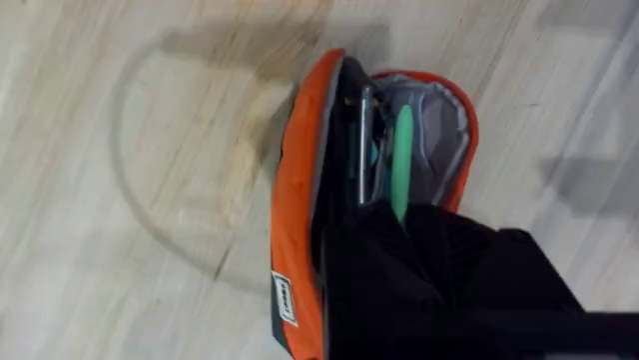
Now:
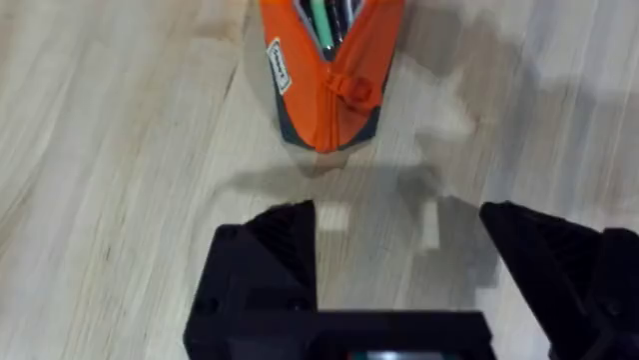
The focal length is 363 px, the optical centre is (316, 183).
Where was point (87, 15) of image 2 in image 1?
[49, 162]
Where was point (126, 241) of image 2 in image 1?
out of view
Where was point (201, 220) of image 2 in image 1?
out of view
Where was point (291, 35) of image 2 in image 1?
[304, 320]
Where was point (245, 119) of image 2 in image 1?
[234, 304]
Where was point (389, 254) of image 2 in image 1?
out of view
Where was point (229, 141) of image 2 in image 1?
[215, 324]
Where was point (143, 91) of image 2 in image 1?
[121, 263]
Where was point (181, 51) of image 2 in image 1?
[168, 223]
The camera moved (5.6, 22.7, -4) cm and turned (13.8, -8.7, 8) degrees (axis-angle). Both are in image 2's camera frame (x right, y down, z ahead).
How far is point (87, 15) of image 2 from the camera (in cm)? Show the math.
In image 1: (49, 162)
Lens distortion: small
Without the rotation = (49, 162) rotated by (-13.8, 8.7, -8) degrees = (126, 280)
Parallax in y = 280 - 15 = 265 px
Pixels from centre = 280 - 183 = 97 px
Depth = (focal length * move down - pixels from centre * move ahead) / parallax = (363 * 22.7 - 97 * (-4)) / 265 = (8240.1 - (-388)) / 265 = 8628.1 / 265 = 32.6 cm
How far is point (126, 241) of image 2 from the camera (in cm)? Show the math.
In image 1: out of view, so can't triangulate
Depth ~ 30.4 cm
